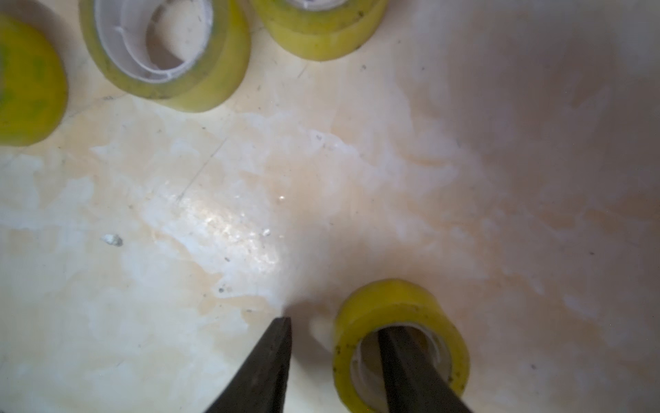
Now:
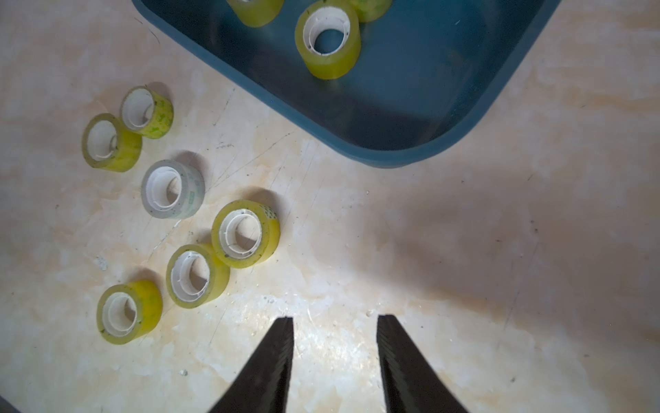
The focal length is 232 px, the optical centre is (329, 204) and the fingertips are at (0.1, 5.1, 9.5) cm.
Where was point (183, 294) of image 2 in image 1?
[128, 63]
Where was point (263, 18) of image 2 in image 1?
out of view
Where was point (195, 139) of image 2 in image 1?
out of view
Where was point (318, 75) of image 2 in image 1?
out of view
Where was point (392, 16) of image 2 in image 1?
out of view
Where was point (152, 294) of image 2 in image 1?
[41, 58]
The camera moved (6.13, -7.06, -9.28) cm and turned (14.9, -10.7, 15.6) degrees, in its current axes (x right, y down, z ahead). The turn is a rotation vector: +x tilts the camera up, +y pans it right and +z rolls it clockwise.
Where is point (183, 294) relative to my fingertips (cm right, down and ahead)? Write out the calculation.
Match in image 1: (128, 63)
Lens distortion: small, but non-square pixels can throw off triangulation
Depth ≈ 18.3 cm
Right of the camera ≈ -11.6 cm
Down from the camera ≈ 6.7 cm
From the fingertips = (right, down, depth) − fingertips = (-11.6, 6.7, 18.3) − (0.1, 5.1, 9.5) = (-11.7, 1.6, 8.8) cm
Is that point where the fingertips would close? no
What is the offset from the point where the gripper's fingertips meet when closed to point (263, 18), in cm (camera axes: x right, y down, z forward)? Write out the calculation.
Match in image 1: out of view, so can't triangulate
Depth ≈ 19.9 cm
Right of the camera ≈ -5.7 cm
Down from the camera ≈ -14.9 cm
From the fingertips = (right, down, depth) − fingertips = (-5.7, -14.9, 19.9) − (0.1, 5.1, 9.5) = (-5.8, -20.0, 10.4) cm
Is that point where the fingertips would close? no
